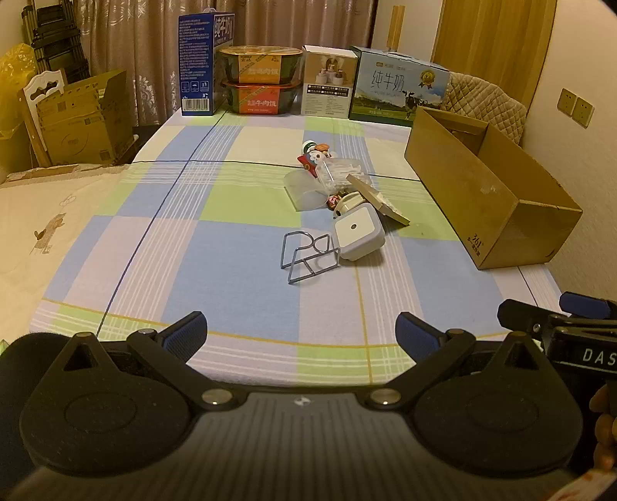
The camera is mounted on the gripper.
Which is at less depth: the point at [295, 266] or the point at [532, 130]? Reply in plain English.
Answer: From the camera's viewpoint, the closer of the point at [295, 266] and the point at [532, 130] is the point at [295, 266].
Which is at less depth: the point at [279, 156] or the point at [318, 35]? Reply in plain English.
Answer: From the camera's viewpoint, the closer of the point at [279, 156] and the point at [318, 35] is the point at [279, 156].
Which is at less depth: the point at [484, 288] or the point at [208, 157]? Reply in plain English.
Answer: From the camera's viewpoint, the closer of the point at [484, 288] and the point at [208, 157] is the point at [484, 288].
